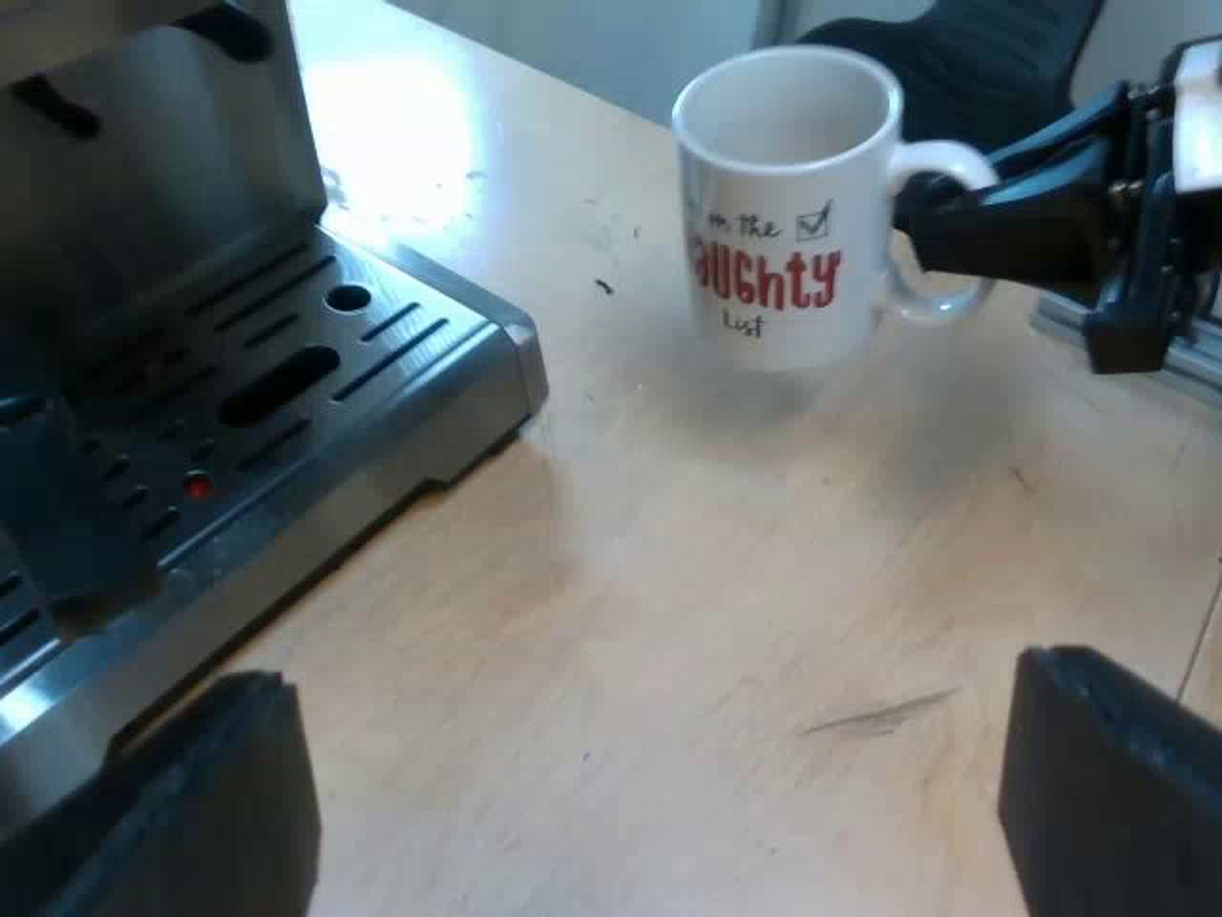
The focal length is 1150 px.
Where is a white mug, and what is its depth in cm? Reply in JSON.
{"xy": [783, 213], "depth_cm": 40.3}
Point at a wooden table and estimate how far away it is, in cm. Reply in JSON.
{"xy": [726, 614], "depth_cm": 46.5}
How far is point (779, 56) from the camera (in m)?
0.446
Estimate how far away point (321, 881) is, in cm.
37.2
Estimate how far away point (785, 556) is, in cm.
49.0
